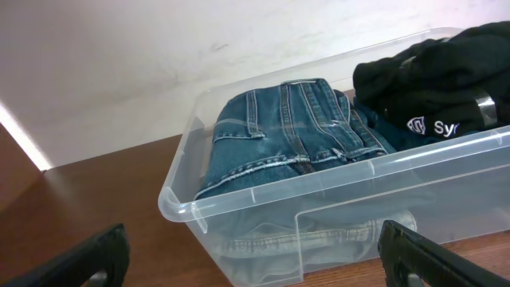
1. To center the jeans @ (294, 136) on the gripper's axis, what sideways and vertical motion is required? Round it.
0.04 m right, 0.04 m down
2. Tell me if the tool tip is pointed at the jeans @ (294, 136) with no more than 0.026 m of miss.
No
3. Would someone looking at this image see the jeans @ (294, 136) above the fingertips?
Yes
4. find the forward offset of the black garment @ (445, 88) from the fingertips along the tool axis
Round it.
0.17 m
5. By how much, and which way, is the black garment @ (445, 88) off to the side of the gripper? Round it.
0.18 m right
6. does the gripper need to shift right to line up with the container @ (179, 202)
No
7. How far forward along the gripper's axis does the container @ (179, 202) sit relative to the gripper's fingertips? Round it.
0.09 m
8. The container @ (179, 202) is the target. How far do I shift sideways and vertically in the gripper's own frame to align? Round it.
0.06 m left, 0.06 m down
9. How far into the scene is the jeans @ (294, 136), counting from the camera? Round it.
0.26 m
